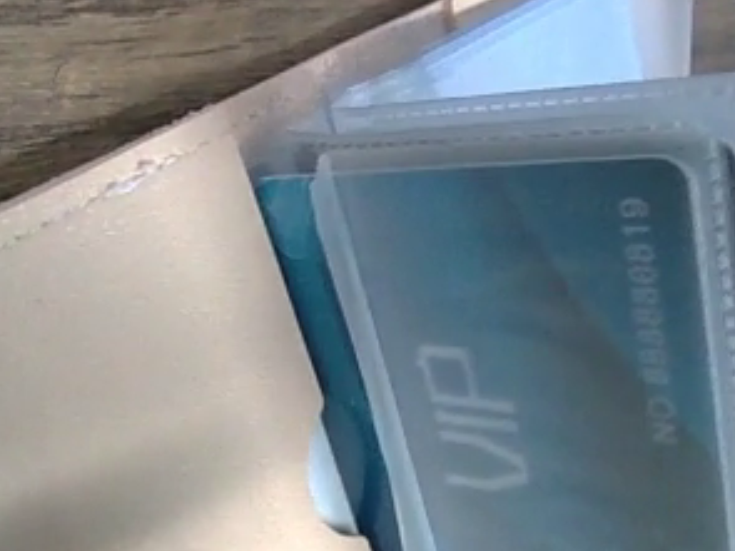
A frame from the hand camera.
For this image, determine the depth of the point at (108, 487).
About 4.2 in
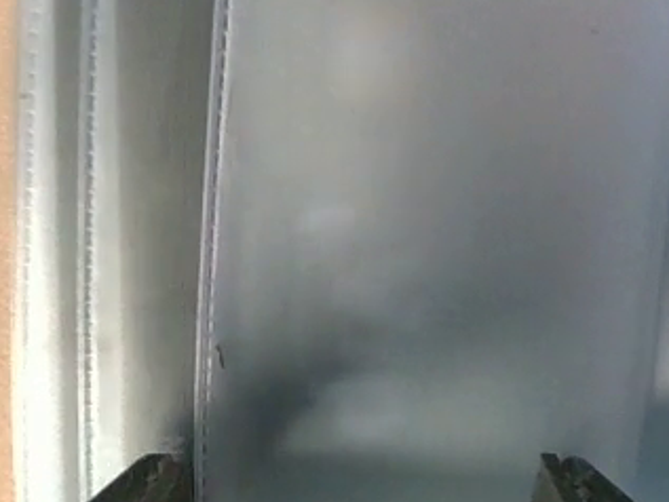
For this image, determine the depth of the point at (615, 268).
About 3.6 in
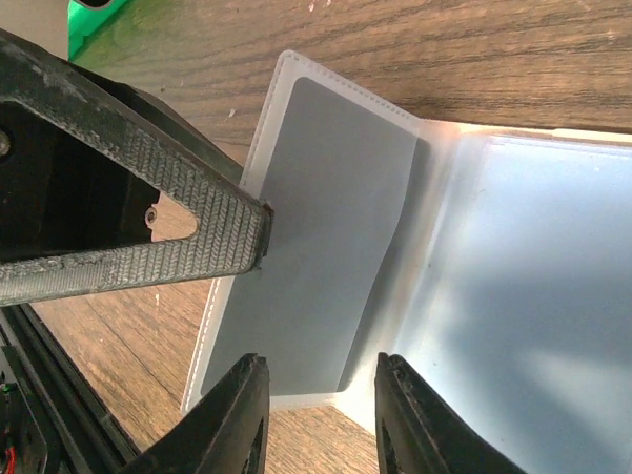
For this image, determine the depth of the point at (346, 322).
About 5.2 in
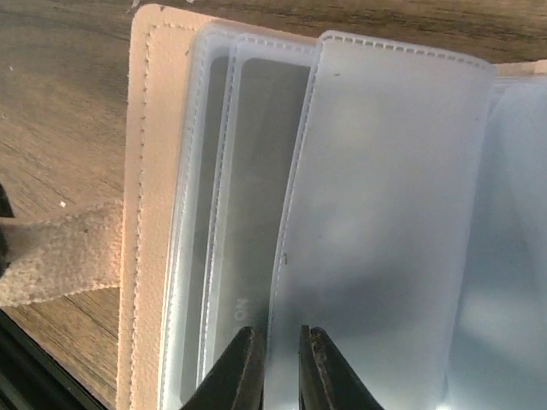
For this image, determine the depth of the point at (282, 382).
About 3.8 in
